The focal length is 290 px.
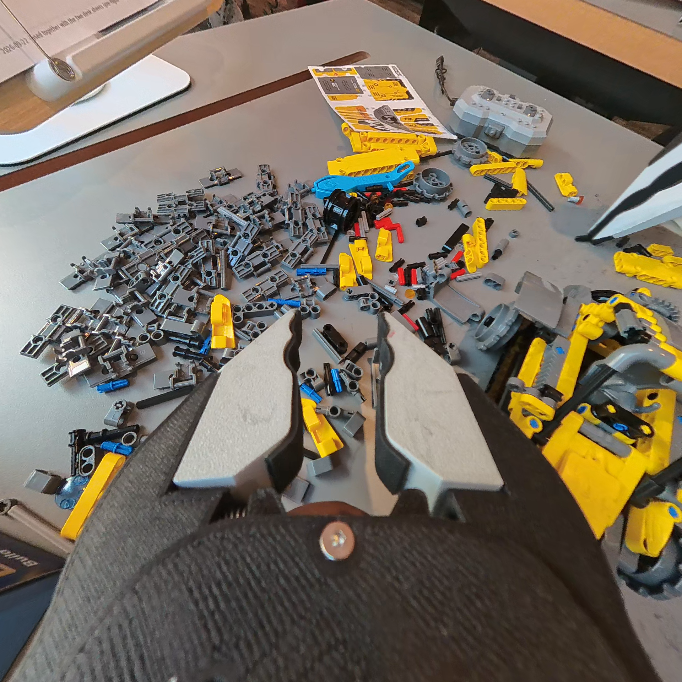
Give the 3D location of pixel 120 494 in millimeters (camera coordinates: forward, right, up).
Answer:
(60, -46, -32)

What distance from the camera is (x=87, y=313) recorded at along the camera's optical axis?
0.618ft

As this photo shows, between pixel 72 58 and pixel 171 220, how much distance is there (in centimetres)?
10.8

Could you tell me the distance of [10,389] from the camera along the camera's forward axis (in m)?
0.172

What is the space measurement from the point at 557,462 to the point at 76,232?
1.170ft

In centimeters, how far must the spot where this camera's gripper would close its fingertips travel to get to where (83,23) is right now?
28.7

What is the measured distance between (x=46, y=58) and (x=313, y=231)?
0.196 m

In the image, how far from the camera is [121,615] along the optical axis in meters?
0.042

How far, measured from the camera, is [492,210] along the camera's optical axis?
28.9 centimetres

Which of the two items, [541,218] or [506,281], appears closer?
[506,281]

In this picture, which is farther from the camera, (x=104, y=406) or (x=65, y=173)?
(x=65, y=173)

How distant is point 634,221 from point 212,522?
0.366m

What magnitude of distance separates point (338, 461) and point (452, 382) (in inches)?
4.28

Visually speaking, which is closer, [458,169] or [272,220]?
[272,220]

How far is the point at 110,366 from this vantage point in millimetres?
172

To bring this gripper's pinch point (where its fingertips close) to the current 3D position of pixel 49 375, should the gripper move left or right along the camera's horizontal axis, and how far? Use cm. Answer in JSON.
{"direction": "left", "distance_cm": 17.2}

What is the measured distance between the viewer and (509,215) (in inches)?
11.34

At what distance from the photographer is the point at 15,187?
9.46 inches

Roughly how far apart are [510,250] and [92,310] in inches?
13.40

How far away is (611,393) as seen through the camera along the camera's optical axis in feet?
0.469

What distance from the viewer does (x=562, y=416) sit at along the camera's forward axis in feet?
0.448

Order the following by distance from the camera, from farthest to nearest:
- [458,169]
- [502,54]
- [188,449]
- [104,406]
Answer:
[502,54]
[458,169]
[104,406]
[188,449]

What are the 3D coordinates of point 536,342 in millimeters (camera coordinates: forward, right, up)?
(180, 123, -1)

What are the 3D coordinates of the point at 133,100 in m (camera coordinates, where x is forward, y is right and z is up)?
(0.304, -0.221, 0.256)

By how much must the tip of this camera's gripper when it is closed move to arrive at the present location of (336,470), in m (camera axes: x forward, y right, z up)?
(0.018, -0.002, -0.092)

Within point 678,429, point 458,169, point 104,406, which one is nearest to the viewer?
point 678,429

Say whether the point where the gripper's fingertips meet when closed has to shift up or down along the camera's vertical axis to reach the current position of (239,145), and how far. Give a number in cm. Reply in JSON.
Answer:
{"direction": "up", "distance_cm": 18.7}
